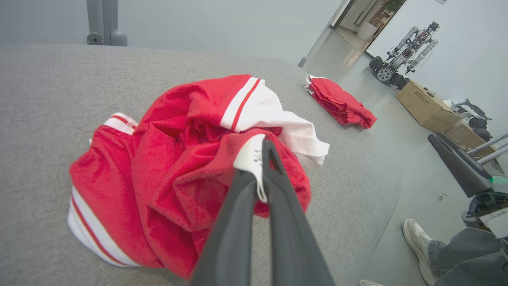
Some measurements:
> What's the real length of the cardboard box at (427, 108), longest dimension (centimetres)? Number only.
64.8
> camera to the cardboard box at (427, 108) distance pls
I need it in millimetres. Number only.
2000
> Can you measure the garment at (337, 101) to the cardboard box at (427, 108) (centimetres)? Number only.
230.9
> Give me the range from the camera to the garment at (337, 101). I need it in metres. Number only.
0.422
